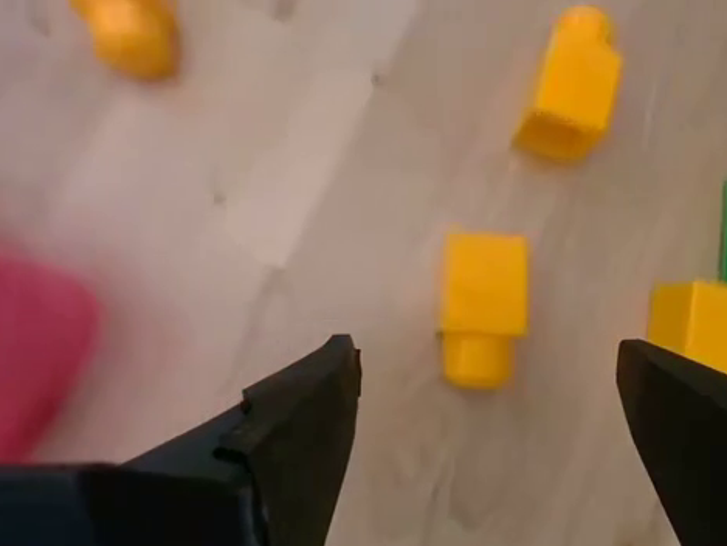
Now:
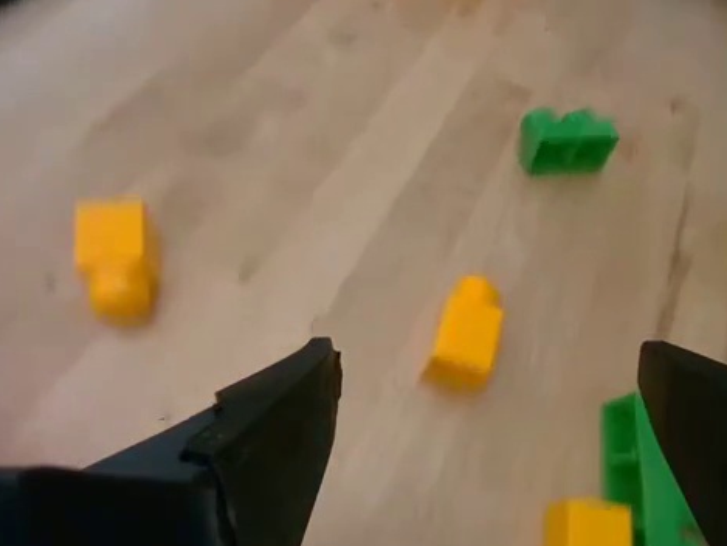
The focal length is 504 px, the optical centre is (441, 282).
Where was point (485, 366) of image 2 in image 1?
[599, 125]
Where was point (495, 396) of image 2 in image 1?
[599, 166]
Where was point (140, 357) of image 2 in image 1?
[172, 120]
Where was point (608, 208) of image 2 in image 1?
out of view
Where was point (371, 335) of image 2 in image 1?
[448, 91]
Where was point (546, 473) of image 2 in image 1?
[655, 255]
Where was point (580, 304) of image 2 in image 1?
[710, 51]
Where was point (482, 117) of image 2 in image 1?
out of view
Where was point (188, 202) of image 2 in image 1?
out of view
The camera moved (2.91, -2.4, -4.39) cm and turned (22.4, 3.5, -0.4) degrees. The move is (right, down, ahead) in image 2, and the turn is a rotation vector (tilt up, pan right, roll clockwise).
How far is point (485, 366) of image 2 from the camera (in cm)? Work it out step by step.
Same point in image 1: (599, 125)
Lens distortion: small
Corrected for the turn = (599, 125) rotated by (-22.4, -3.5, 0.4) degrees = (560, 329)
Parallax in x = 560 − 485 = 75 px
Pixels from centre = 560 − 441 = 119 px
Depth = (focal length × move right − pixels from centre × move ahead) / parallax = (504 × 2.91 − 119 × (-4.39)) / 75 = (1466.64 − (-522.41)) / 75 = 1989.05 / 75 = 26.5 cm
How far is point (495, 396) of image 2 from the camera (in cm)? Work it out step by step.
Same point in image 1: (599, 166)
Lens distortion: small
Corrected for the turn = (599, 166) rotated by (-22.4, -3.5, 0.4) degrees = (564, 367)
Parallax in x = 564 − 495 = 69 px
Pixels from centre = 564 − 441 = 123 px
Depth = (focal length × move right − pixels from centre × move ahead) / parallax = (504 × 2.91 − 123 × (-4.39)) / 69 = (1466.64 − (-539.97)) / 69 = 2006.61 / 69 = 29.1 cm
